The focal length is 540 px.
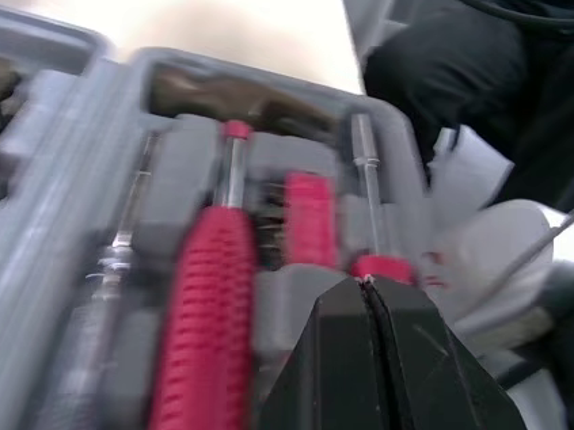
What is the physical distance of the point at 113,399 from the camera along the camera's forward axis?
11.9 cm

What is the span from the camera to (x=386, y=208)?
0.19 m

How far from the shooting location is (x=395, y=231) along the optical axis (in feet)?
0.61

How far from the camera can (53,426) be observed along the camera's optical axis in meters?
0.11

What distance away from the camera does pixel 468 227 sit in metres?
0.37

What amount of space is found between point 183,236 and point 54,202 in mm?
35

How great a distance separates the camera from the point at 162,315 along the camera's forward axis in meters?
0.14

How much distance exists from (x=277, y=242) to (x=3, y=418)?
0.09 meters

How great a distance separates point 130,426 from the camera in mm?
116

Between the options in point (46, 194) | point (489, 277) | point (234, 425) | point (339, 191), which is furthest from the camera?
point (489, 277)

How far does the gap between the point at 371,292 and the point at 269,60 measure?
21.4 cm

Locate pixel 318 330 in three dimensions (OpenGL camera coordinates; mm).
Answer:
(4, -16, -72)

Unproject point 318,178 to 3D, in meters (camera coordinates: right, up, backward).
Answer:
(0.011, 0.013, -0.189)

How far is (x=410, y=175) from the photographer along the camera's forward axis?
0.21 m

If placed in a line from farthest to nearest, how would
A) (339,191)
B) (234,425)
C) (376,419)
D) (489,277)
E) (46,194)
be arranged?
(489,277)
(339,191)
(46,194)
(234,425)
(376,419)

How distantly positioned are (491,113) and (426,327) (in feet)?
3.15

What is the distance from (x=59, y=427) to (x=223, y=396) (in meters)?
0.03

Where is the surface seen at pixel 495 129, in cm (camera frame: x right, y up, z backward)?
(37.9, 15.4, -95.3)

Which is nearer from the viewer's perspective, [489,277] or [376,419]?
[376,419]

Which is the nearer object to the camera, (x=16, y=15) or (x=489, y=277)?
(x=16, y=15)

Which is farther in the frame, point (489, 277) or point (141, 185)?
point (489, 277)

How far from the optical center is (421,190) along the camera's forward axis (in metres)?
0.20

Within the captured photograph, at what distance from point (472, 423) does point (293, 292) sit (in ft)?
0.30
